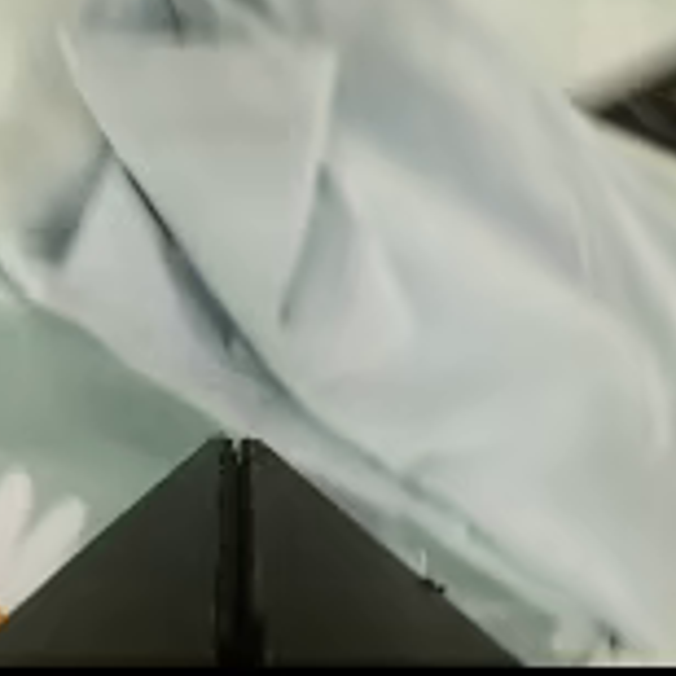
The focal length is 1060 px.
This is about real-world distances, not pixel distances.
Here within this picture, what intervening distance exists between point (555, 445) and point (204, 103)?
21.4 centimetres

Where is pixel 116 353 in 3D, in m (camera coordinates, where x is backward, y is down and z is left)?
(-0.360, 0.005, 0.076)

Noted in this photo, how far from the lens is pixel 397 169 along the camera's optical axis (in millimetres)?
423

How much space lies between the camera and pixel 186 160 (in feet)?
1.220

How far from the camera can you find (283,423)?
1.295 feet

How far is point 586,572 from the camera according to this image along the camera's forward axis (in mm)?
474

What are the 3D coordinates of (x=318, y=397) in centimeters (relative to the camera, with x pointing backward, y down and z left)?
(-40.3, 2.3, 0.8)

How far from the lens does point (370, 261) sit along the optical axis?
16.40 inches

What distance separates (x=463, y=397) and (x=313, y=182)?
110 mm

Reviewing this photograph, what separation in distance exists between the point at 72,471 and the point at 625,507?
0.854 feet

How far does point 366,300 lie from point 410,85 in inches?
3.53

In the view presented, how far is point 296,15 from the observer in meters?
0.397

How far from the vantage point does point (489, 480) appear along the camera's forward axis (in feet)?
1.466

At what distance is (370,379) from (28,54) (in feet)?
0.578

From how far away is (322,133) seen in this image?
404 millimetres

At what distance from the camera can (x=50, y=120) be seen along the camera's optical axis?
0.346m

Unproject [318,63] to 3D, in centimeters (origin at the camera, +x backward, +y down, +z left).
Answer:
(-40.3, -10.5, 0.8)

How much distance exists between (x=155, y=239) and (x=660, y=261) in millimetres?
254
